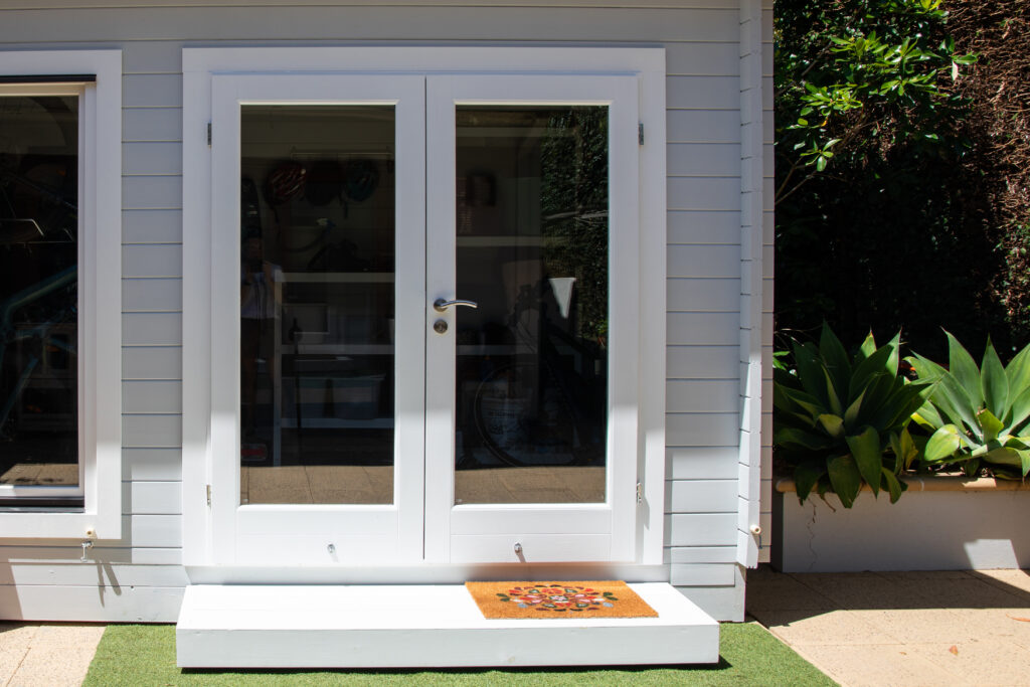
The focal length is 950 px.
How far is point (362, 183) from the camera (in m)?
3.262
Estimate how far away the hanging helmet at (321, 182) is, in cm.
326.0
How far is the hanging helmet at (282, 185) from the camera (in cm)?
325.4
